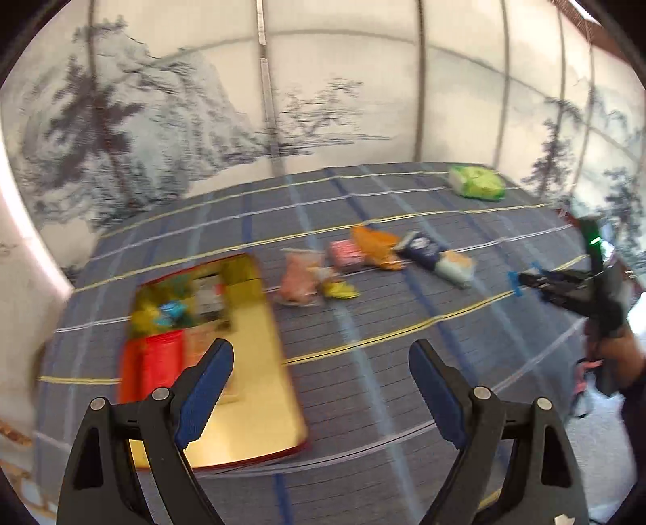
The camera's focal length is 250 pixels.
From the lens, the surface at x=468, y=132 is about 29.4 inches away.
The z-distance from the camera to the surface at x=422, y=98 is 25.0 inches.
Depth-wise, the surface at x=344, y=197 exceeds the surface at x=273, y=407 by 11.4 inches.
In camera coordinates, the surface at x=355, y=294 has a depth of 12.3 inches.
The estimated depth of the surface at x=475, y=362 from the camera is 9.0 inches.
The distance between the lens and the surface at x=377, y=81 is 23.0 inches.
